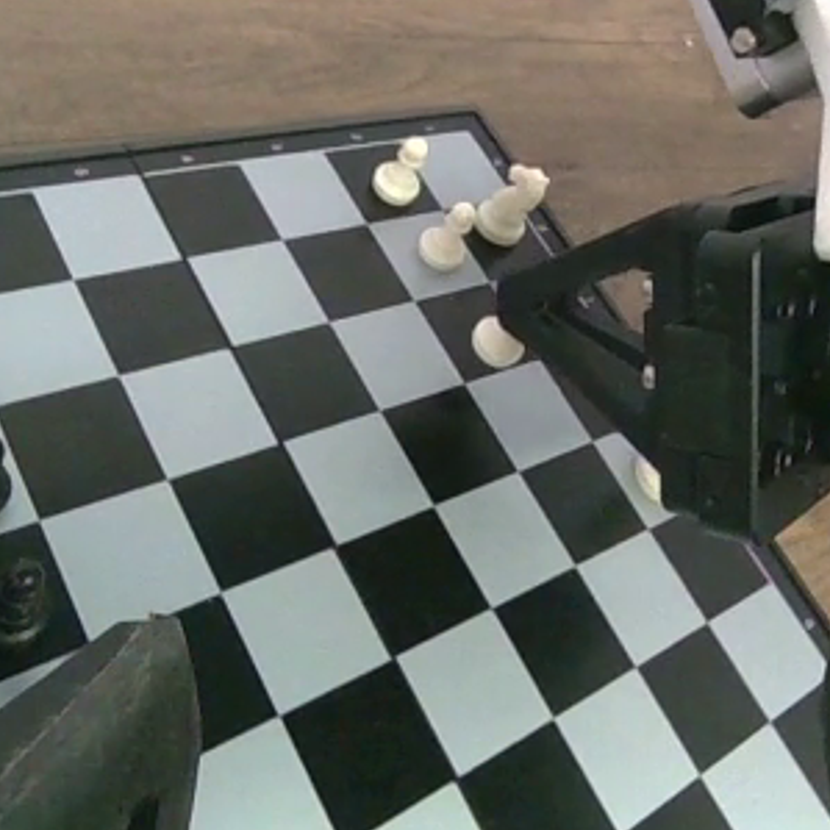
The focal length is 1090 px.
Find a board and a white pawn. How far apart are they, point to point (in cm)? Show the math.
Board: at (509, 703), depth ≈ 27.4 cm
White pawn: at (398, 179), depth ≈ 36.1 cm
Gap across the image ≈ 14.5 cm
Depth gap = 36.1 − 27.4 = 8.7 cm
Total distance = √(gap across the image² + depth gap²) = √(14.5² + 8.7²) = 16.9 cm
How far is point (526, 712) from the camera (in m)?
0.275
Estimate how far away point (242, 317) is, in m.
0.309
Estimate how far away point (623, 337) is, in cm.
30.0
